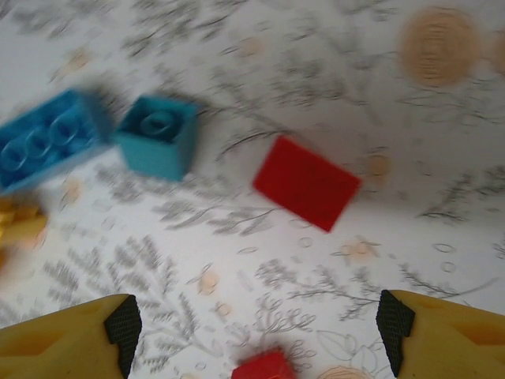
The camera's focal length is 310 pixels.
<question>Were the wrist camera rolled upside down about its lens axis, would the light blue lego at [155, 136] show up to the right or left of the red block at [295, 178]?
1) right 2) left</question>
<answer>1) right</answer>
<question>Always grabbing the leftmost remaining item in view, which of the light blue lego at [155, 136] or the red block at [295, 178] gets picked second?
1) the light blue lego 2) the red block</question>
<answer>2) the red block</answer>
